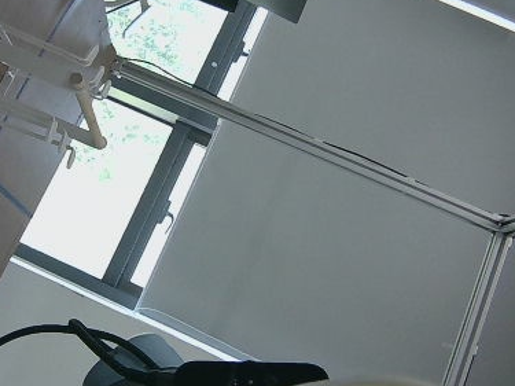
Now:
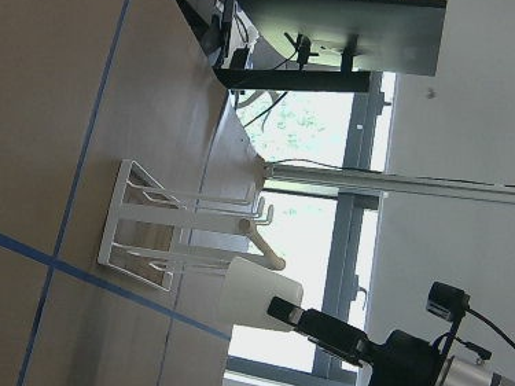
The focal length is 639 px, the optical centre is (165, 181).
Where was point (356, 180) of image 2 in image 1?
[198, 99]
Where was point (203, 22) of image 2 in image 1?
out of view
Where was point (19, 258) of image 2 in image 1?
out of view
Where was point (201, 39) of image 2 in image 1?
out of view
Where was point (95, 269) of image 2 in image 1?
out of view
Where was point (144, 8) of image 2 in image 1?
out of view
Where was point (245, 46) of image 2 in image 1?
out of view
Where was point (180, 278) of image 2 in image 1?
out of view
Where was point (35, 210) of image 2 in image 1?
out of view
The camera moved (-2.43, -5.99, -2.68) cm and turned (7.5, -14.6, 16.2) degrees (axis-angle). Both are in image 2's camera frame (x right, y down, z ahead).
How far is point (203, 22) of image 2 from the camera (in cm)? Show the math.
Same point in image 1: out of view, so can't triangulate
Depth ≈ 112.9 cm
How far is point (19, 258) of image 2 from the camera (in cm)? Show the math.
Same point in image 1: out of view, so can't triangulate
Depth ≈ 60.7 cm
